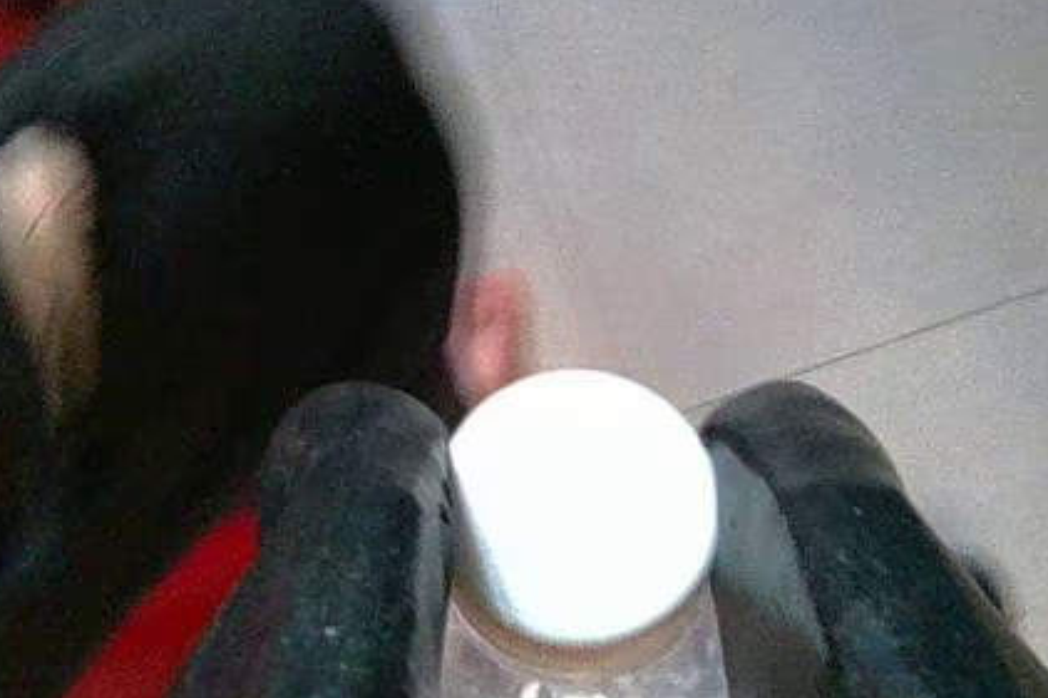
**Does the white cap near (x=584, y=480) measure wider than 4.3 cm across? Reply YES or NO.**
NO

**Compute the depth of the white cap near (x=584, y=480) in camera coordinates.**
approx. 9.4 cm

